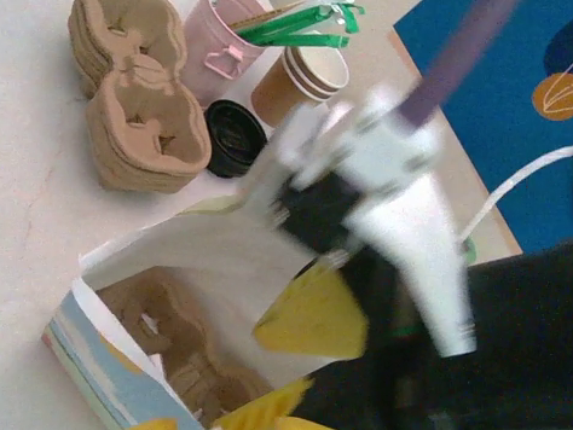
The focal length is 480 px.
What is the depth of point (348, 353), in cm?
22.1
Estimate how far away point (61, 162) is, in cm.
45.6
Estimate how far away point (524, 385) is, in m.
0.13
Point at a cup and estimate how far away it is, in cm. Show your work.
Location: (220, 54)
Edge pixels: (189, 13), (246, 69)
Span in pixels = sqrt((246 - 189)**2 + (69 - 13)**2) = 80 px
Real span ~ 8.7 cm
Distance = focal length * real span / span in pixels = 480 * 8.7 / 80 = 52.2 cm
